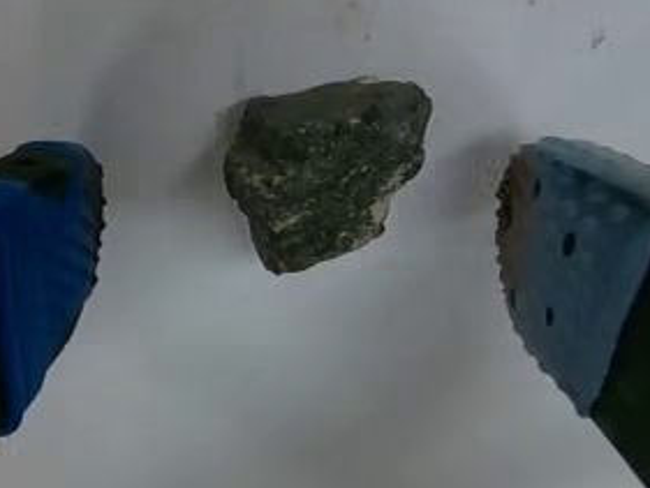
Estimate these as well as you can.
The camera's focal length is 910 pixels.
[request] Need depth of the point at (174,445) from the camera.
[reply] 0.146 metres
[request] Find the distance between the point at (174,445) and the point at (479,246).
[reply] 0.058 metres
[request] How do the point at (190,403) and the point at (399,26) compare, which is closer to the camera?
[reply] the point at (399,26)
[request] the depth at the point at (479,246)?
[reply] 0.130 metres
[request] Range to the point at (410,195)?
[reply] 0.125 metres
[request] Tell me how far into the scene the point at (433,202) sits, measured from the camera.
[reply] 0.126 metres
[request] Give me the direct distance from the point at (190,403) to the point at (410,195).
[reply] 0.048 metres
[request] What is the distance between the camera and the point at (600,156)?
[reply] 0.119 metres
